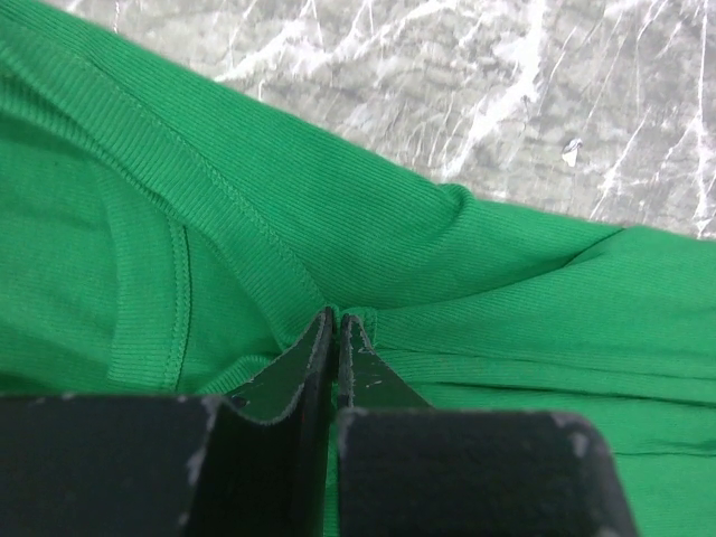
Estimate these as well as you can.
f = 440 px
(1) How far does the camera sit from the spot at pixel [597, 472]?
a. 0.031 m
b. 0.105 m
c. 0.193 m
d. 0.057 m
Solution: a
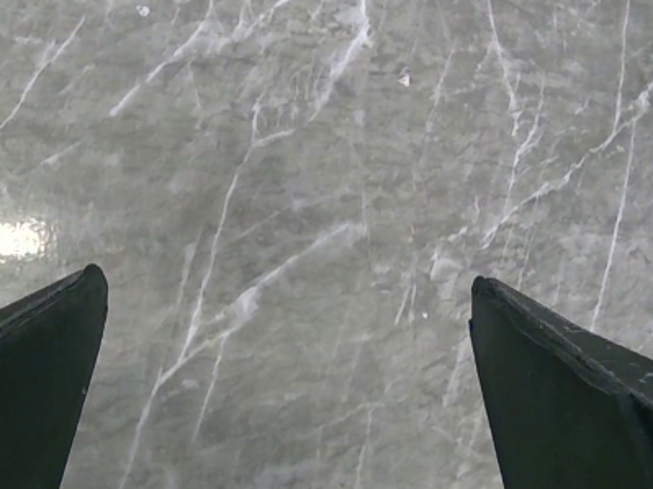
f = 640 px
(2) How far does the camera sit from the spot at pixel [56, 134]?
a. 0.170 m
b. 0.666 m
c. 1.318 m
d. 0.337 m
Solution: d
